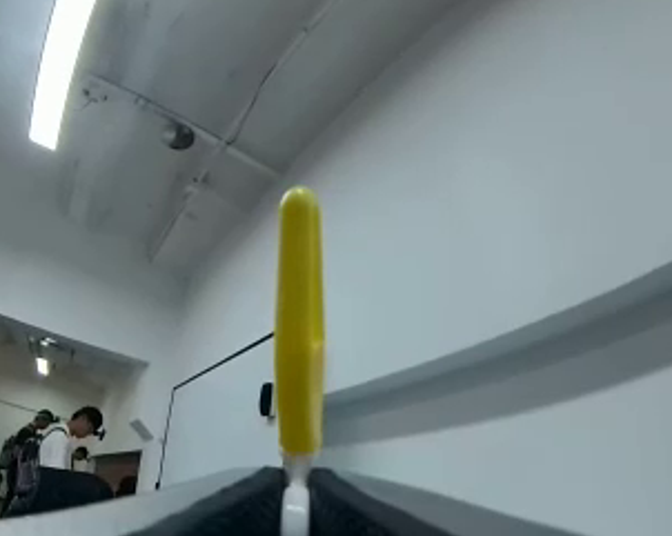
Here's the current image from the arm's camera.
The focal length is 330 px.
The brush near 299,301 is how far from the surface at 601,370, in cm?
About 96.6 cm.

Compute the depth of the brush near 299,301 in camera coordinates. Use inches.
About 3.9 in.

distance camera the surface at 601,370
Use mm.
About 726 mm.

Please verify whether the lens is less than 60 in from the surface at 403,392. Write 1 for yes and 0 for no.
1

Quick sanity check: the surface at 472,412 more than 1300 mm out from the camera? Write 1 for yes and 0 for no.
0

